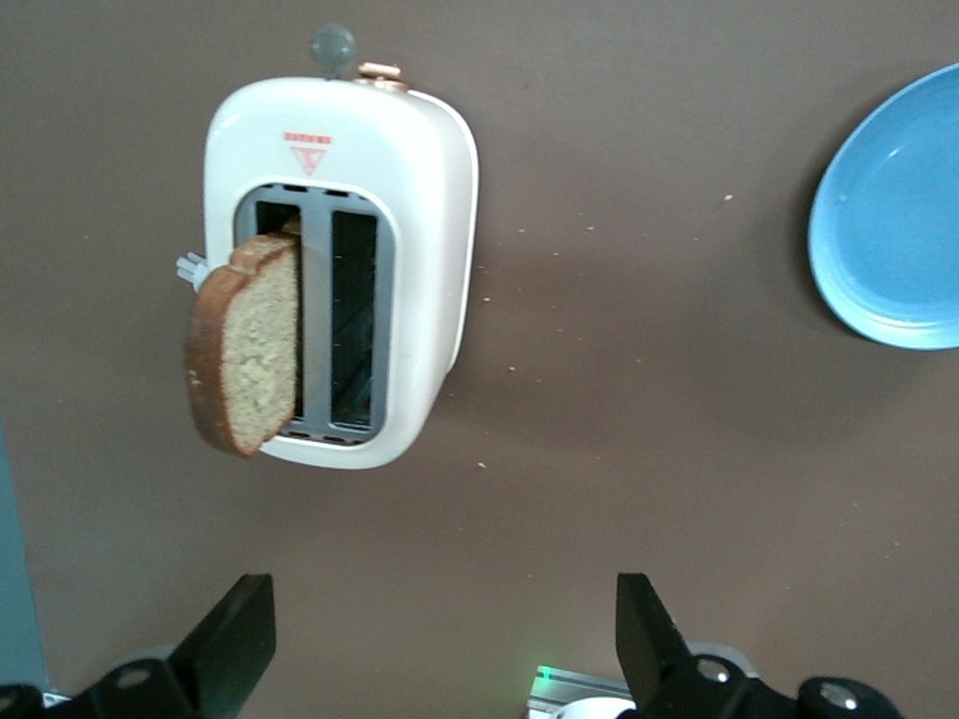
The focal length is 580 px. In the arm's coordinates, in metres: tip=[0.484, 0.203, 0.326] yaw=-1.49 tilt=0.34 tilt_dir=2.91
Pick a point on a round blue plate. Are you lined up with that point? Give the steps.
Round blue plate: pixel (884, 223)
Where the gripper would land: (515, 276)
Offset right in the image: about 0.271 m
Offset up in the image: about 0.043 m
Image right, in the arm's axes = (cos(yaw), sin(yaw)) = (cos(-1.49), sin(-1.49)) = (0.081, -0.997)
Image up, in the arm's axes = (-sin(yaw), cos(yaw)) = (0.997, 0.081)
Move = offset right * image right + offset up * image up = 0.271 * (0.081, -0.997) + 0.043 * (0.997, 0.081) = (0.065, -0.267) m
New position = tip + move = (0.484, 0.203) + (0.065, -0.267) = (0.549, -0.064) m
Distance to move = sqrt(0.065^2 + (-0.267)^2) = 0.275 m
Lined up (within 0.02 m)? 0.275 >= 0.02, so no
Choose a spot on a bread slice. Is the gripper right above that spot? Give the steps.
Bread slice: pixel (244, 328)
Where the gripper would land: (515, 276)
Offset right in the image: about -0.118 m
Offset up in the image: about 0.029 m (as if seen from straight overhead; perspective puts the point's pixel below the landing spot)
Image right, in the arm's axes = (cos(yaw), sin(yaw)) = (cos(-1.49), sin(-1.49)) = (0.081, -0.997)
Image up, in the arm's axes = (-sin(yaw), cos(yaw)) = (0.997, 0.081)
Move = offset right * image right + offset up * image up = -0.118 * (0.081, -0.997) + 0.029 * (0.997, 0.081) = (0.019, 0.120) m
New position = tip + move = (0.484, 0.203) + (0.019, 0.120) = (0.503, 0.323) m
Distance to move = sqrt(0.019^2 + 0.120^2) = 0.121 m
Lined up (within 0.02 m)? 0.121 >= 0.02, so no
